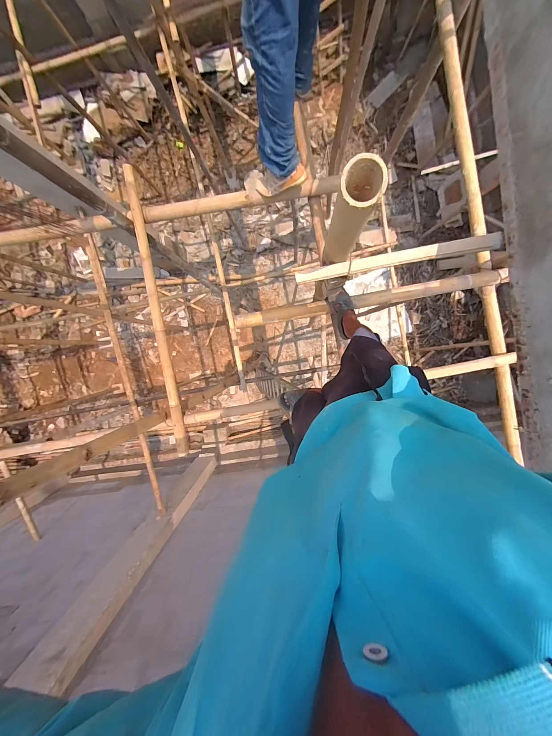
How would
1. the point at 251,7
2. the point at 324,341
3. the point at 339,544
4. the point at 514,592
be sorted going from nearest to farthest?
the point at 514,592 → the point at 339,544 → the point at 251,7 → the point at 324,341

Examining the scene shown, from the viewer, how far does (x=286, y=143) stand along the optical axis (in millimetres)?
1068

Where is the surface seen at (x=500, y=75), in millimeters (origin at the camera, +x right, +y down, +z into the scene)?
(467, -608, 576)

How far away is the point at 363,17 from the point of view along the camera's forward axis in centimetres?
166.1

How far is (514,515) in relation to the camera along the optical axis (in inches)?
6.69

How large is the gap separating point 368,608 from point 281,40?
1303 mm

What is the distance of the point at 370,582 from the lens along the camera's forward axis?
0.561 feet

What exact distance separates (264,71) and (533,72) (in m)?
0.762

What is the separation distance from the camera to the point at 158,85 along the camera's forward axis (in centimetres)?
190.5

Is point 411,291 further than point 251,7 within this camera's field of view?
Yes

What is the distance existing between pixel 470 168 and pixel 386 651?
1.859 metres

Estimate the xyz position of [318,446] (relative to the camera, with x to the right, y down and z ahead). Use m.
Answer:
(0.068, 0.126, 0.445)

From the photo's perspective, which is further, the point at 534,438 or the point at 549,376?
the point at 534,438

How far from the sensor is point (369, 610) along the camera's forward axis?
0.514 ft

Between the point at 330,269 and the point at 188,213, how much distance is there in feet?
3.544

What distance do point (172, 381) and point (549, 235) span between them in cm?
140.3

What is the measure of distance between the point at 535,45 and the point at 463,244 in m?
0.326

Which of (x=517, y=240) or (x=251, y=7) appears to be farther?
(x=251, y=7)

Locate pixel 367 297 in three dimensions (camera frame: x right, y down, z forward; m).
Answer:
(0.449, -0.346, 1.365)

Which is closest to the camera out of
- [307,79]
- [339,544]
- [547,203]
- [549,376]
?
[339,544]

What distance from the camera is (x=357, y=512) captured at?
22.5cm

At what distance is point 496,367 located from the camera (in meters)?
1.329

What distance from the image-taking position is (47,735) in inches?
10.72
